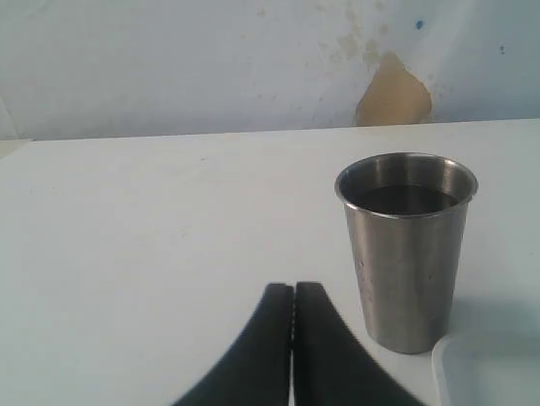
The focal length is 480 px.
- the surface at column 76, row 165 depth value (mm): 737
- camera depth of the surface at column 287, row 261 (mm): 461
- the surface at column 163, row 264 vs the surface at column 142, row 372 nearer: surface at column 142, row 372
- the surface at column 482, row 56 depth from viewpoint (mm): 680
- camera depth of the surface at column 305, row 393 (mm): 88
- distance from camera to the surface at column 152, row 163 (mm): 710
- true distance the surface at column 163, row 264 to the surface at column 482, row 56 (mm): 531
